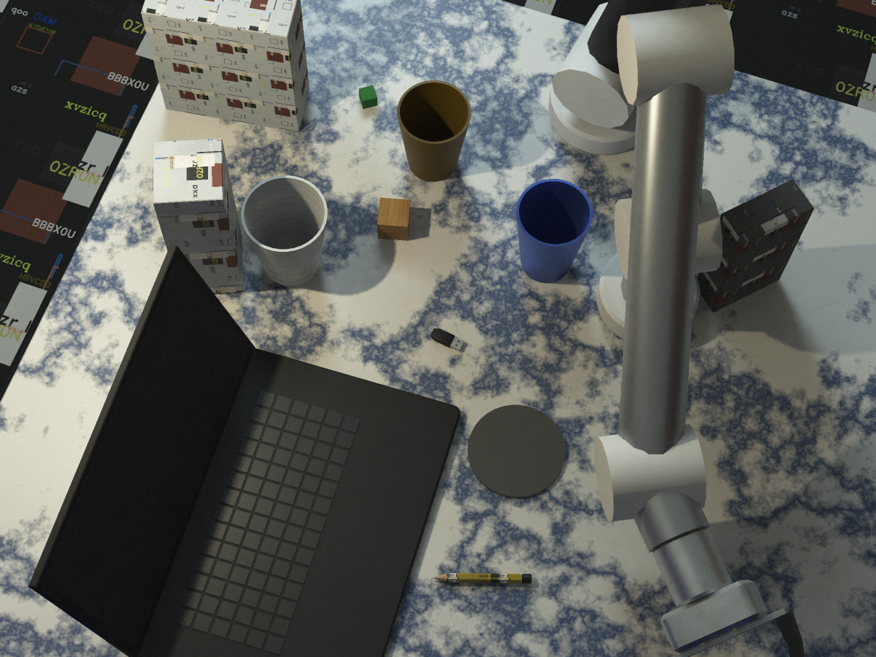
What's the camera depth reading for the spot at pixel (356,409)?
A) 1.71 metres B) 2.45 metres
A)
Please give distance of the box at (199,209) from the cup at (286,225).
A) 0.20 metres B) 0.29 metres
A)
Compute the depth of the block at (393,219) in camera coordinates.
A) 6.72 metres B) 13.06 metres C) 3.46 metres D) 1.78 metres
D)
